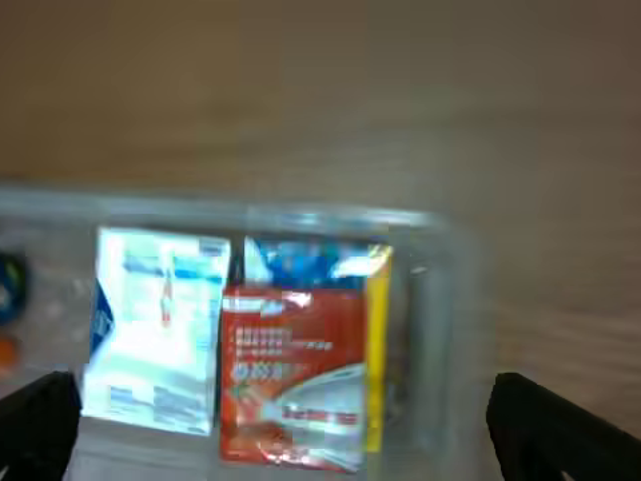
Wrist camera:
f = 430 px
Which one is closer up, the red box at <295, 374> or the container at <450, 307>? The red box
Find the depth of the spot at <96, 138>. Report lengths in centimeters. Around 28.9 cm
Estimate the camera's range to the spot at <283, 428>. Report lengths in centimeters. Around 20.6 cm
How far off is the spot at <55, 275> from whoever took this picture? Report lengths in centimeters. Around 28.3 cm
